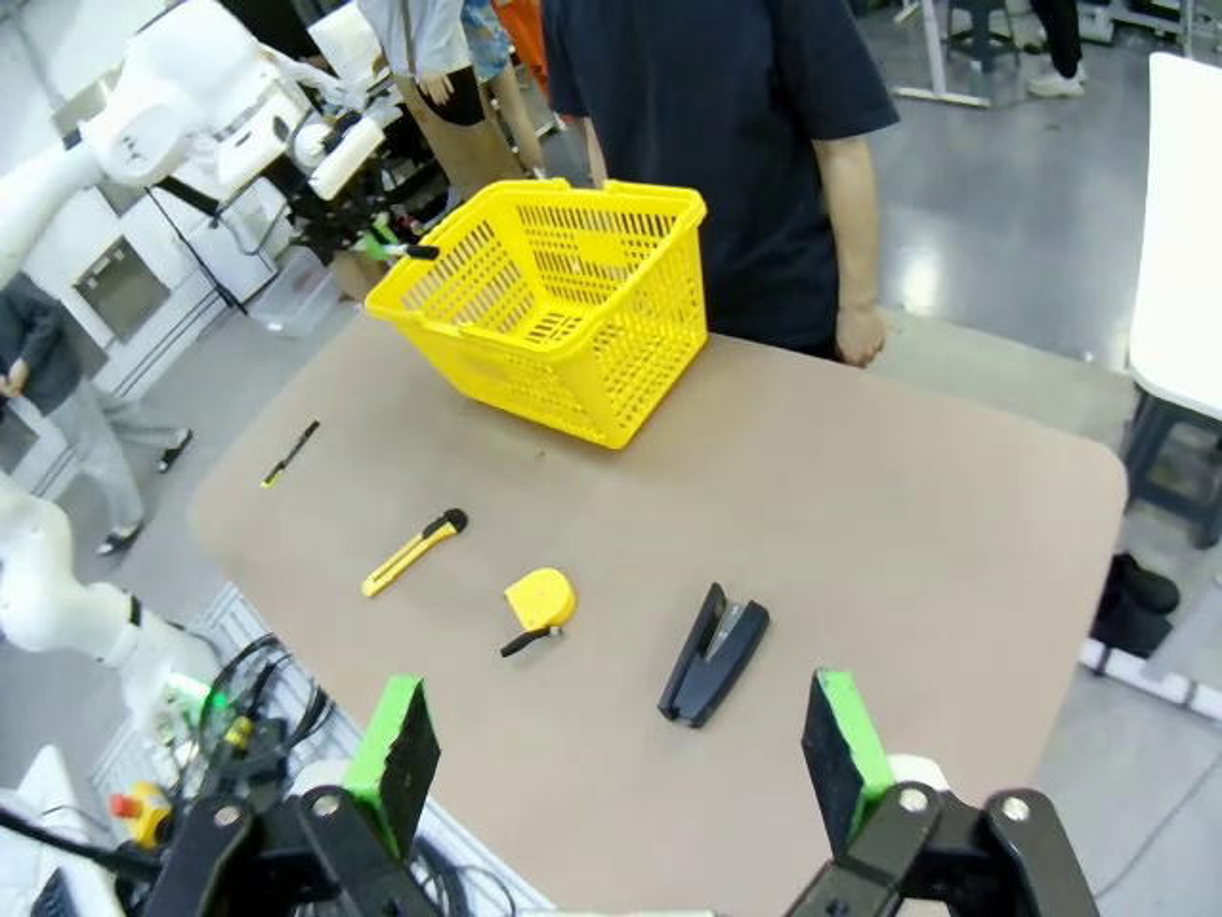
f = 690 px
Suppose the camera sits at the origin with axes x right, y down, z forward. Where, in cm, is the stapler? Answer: 9.9, 13.0, 56.9
